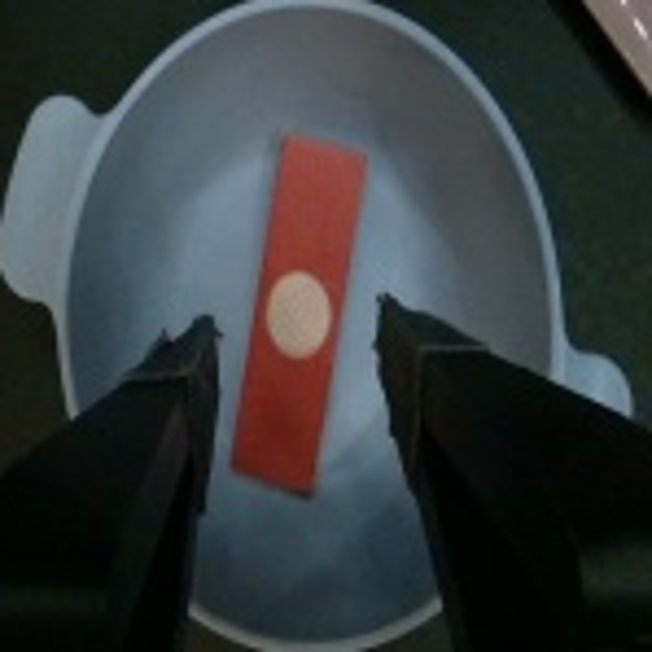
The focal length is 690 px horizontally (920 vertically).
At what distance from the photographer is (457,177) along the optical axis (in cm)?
18.7

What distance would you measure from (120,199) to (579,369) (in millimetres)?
118

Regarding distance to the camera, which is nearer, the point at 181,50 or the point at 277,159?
the point at 181,50

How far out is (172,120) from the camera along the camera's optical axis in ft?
0.59

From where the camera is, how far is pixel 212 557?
186 millimetres

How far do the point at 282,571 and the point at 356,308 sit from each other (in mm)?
61

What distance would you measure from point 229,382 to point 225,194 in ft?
0.14

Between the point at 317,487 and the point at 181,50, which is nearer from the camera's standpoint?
the point at 181,50

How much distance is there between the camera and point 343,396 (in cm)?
21.1

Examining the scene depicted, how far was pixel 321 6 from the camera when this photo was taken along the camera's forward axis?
0.517 ft

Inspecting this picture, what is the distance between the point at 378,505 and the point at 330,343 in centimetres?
3.8

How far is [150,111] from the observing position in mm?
169

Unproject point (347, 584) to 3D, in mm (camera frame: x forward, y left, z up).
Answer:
(187, -5, -51)

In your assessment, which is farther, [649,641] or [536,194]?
[536,194]

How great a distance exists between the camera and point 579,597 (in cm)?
7.6

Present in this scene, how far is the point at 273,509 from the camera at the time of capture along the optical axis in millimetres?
206

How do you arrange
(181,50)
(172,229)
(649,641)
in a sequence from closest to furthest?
(649,641) < (181,50) < (172,229)

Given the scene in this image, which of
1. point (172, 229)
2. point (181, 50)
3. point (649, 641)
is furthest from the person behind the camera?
point (172, 229)

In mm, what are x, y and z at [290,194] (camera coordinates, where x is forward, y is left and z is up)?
(199, 10, 29)

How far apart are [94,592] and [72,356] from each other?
0.10 m

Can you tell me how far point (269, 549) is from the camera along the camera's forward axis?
19.8 cm

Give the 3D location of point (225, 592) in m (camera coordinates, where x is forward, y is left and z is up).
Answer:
(0.178, 0.026, -0.051)

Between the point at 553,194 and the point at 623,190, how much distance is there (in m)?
0.02
